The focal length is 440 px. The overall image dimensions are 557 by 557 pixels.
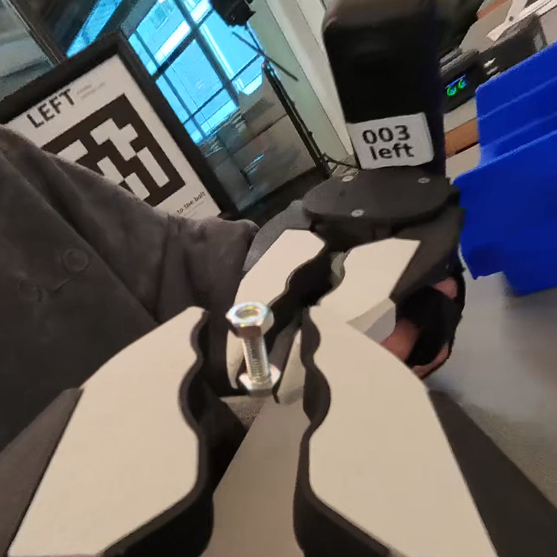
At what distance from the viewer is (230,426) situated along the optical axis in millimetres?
420

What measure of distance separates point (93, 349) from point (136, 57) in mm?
493

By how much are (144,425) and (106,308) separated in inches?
13.09

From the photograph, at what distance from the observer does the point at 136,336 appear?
392 millimetres

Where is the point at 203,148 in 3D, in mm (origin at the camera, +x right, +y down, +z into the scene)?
(-870, -1393, 5146)

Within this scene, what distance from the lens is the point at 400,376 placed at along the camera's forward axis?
0.097 meters

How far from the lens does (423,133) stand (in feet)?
0.742

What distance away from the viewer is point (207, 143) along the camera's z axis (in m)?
5.129

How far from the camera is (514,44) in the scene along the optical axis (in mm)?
664

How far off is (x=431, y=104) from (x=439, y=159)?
0.034 m

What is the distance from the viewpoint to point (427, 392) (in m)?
0.092

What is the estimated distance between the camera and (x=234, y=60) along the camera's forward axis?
4944 millimetres

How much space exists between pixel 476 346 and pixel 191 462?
269mm

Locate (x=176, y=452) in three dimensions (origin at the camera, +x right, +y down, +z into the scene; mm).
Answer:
(-19, 32, 73)

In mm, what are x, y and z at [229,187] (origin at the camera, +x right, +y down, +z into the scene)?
(-568, -946, 5017)

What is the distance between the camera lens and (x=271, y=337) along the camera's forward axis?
176 mm
